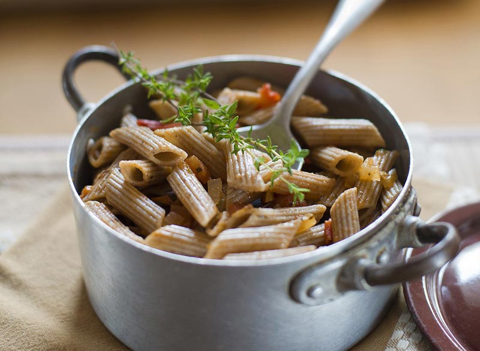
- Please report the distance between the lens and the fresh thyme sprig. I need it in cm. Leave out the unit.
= 44.6
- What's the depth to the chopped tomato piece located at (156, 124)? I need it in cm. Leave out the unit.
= 49.8
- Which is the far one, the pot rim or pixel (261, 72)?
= pixel (261, 72)
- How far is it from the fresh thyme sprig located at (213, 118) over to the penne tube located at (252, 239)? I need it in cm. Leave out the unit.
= 6.9
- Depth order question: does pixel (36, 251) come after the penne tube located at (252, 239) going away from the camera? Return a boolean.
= True
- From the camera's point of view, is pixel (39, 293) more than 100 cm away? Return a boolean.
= False
